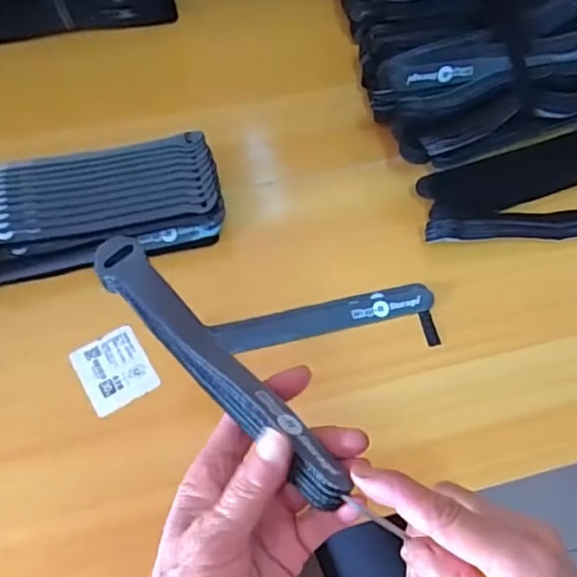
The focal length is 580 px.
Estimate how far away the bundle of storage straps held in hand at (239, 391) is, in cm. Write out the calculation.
Edge pixels: (101, 244), (342, 503)
Actual size ≈ 18.0 cm
Apparent size = sqrt((342 - 101)^2 + (503 - 244)^2) = 354 px
Distance from the camera = focal length * actual size / apparent size = 580 * 18.0 / 354 = 29.5 cm
